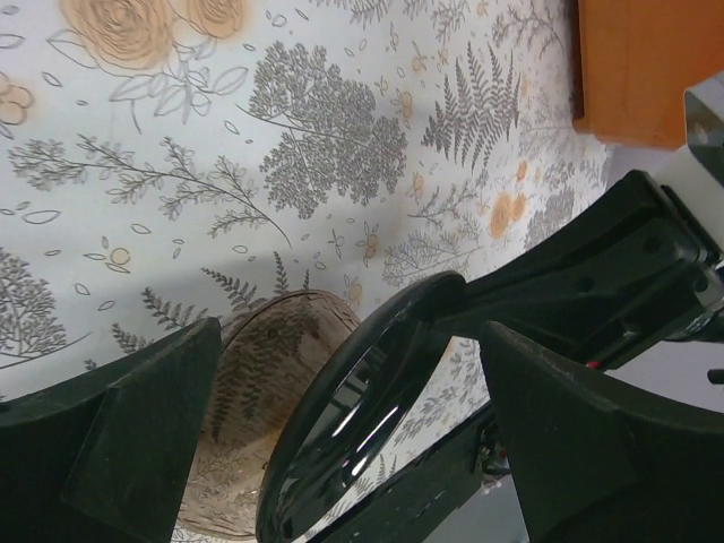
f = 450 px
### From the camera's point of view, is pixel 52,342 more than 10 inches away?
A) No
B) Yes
A

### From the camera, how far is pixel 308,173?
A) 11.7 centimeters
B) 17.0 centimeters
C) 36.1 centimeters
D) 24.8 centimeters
D

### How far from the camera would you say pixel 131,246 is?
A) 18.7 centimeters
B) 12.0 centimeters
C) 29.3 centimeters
A

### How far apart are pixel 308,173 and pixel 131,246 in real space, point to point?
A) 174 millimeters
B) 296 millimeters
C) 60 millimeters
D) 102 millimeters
D

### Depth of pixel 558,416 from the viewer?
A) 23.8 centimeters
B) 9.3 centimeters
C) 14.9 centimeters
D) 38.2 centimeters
B

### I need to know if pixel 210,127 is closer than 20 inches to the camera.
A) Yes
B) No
A

